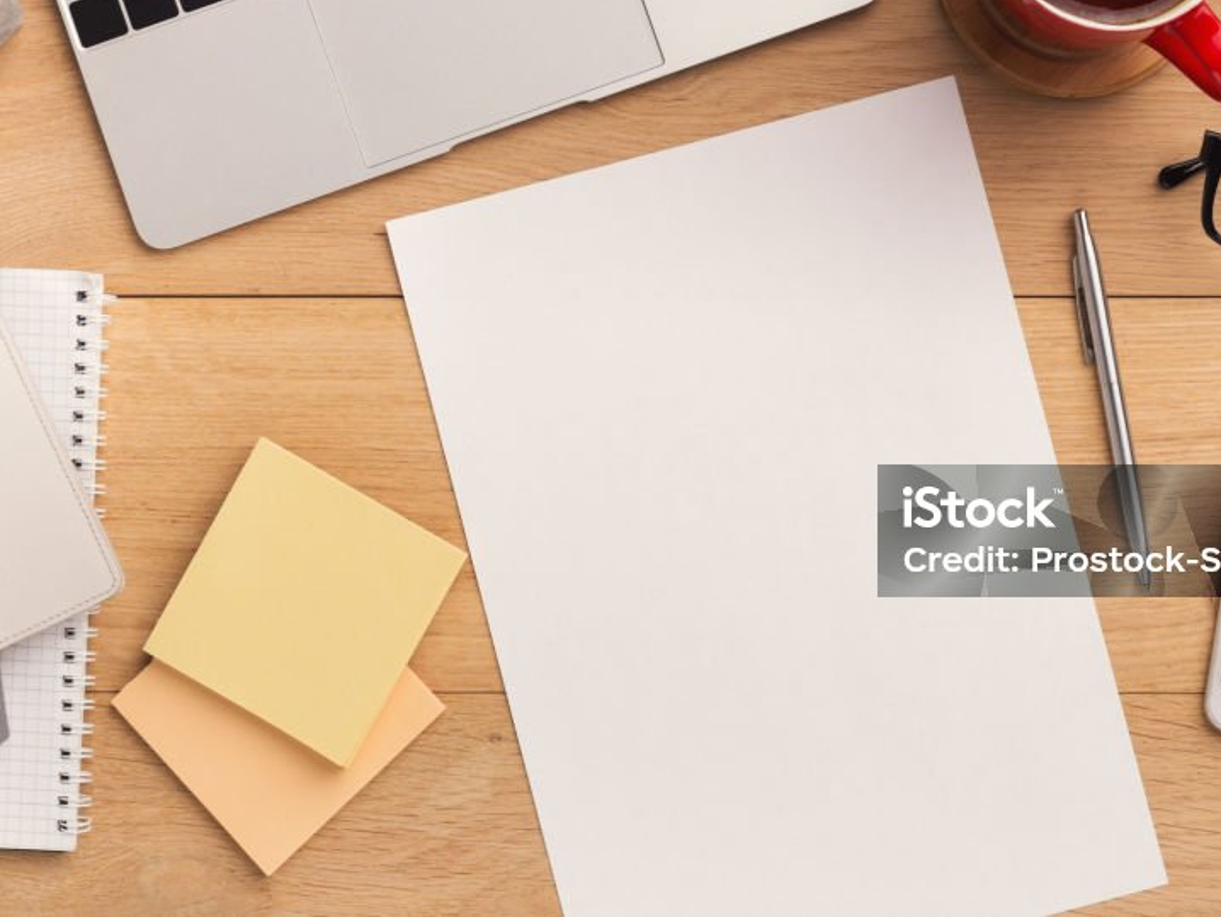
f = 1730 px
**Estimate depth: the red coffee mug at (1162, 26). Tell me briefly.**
Somewhere near 546 millimeters.

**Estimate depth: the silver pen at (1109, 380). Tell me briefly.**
Somewhere near 609 millimeters.

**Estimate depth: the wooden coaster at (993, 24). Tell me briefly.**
Somewhere near 602 millimeters.

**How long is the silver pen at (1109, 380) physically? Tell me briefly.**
Maybe 135 millimeters.

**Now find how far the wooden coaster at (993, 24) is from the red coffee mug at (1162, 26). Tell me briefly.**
Around 72 millimeters, point to point.

